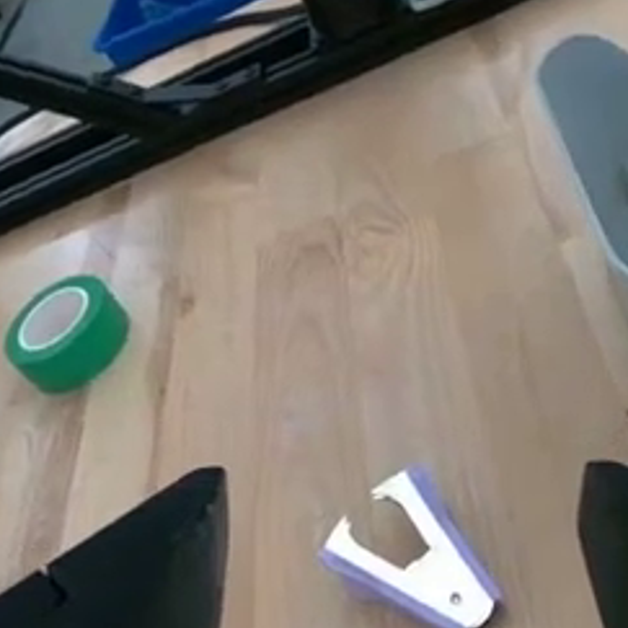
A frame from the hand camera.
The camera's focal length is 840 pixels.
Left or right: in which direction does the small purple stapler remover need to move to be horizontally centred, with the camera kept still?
Left.
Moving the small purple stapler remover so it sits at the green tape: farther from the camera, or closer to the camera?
Farther.
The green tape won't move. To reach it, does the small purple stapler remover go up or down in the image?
Up.
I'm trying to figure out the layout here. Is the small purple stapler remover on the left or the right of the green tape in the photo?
Right.
